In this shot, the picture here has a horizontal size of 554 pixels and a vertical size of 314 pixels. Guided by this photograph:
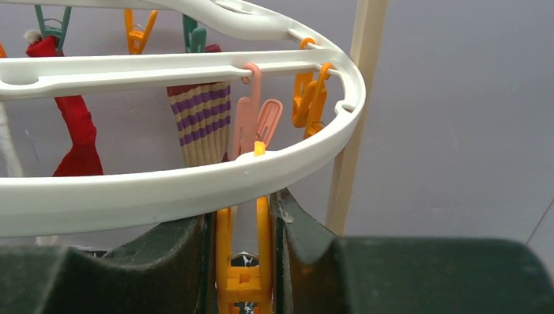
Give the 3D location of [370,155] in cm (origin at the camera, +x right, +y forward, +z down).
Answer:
(13.5, 50.5, -0.3)

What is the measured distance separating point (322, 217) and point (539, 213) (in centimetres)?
34.6

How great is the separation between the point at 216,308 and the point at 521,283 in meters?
0.11

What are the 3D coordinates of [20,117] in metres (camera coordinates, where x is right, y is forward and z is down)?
(-0.366, 0.469, -0.056)

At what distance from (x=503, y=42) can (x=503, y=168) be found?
0.20m

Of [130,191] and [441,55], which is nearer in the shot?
[130,191]

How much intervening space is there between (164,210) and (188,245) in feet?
0.08

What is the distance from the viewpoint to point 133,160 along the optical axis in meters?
0.51

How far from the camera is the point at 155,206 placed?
0.330 feet

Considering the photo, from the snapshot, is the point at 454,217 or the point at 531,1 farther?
the point at 454,217

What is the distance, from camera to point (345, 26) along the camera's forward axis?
405 mm

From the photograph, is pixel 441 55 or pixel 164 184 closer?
pixel 164 184

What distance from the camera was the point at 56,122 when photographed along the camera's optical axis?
474 millimetres

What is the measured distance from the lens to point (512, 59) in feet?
1.40

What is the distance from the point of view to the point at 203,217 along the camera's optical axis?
0.10 metres

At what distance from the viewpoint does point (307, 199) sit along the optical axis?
0.55 metres

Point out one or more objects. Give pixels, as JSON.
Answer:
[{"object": "orange clothespin", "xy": [243, 273]}, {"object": "striped sock", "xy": [205, 122]}, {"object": "ring", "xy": [125, 194]}, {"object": "red sock", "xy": [78, 134]}]

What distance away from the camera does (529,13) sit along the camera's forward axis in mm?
398
